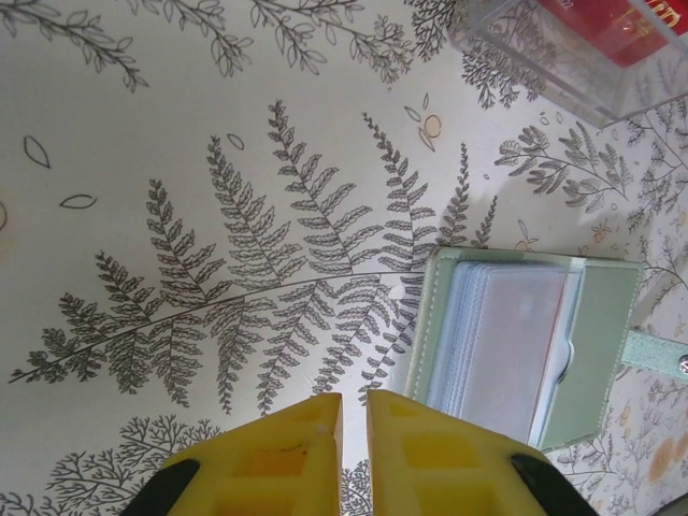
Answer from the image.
Would the sage-green bifold card holder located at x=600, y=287 remain out ahead of the end effector after it moves 20 cm forward?
nope

Is the gripper lined up with the sage-green bifold card holder to within 5 cm?
nope

